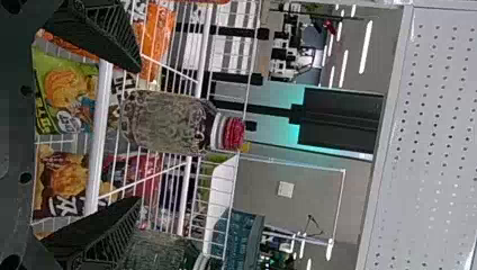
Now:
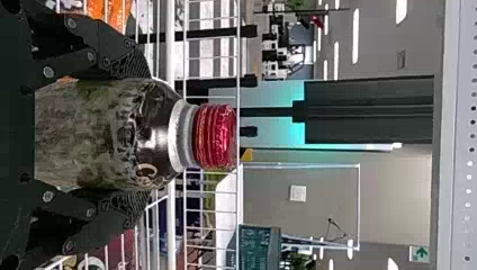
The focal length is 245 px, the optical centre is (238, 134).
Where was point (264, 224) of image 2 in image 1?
[251, 211]
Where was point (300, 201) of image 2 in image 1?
[287, 197]
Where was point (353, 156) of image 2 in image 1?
[340, 162]
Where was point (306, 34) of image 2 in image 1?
[318, 37]
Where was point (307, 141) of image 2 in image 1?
[300, 142]
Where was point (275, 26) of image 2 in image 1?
[288, 25]
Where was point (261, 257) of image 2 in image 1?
[243, 237]
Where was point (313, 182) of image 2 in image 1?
[300, 181]
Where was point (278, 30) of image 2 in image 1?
[291, 30]
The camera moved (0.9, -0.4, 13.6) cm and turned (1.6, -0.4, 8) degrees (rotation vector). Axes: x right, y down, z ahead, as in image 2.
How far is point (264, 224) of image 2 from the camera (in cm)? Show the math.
In image 1: (251, 211)
Lens distortion: small
Corrected for the turn = (251, 211) rotated by (-1.6, 0.4, -8) degrees = (264, 216)
Disparity in y = 216 - 224 = -8 px, too small to triangulate
Estimated depth ≈ 204.6 cm
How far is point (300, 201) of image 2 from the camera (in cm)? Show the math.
In image 1: (287, 197)
Lens distortion: small
Corrected for the turn = (287, 197) rotated by (-1.6, 0.4, -8) degrees = (298, 197)
Disparity in y = 197 - 201 = -4 px, too small to triangulate
Estimated depth ≈ 196.8 cm
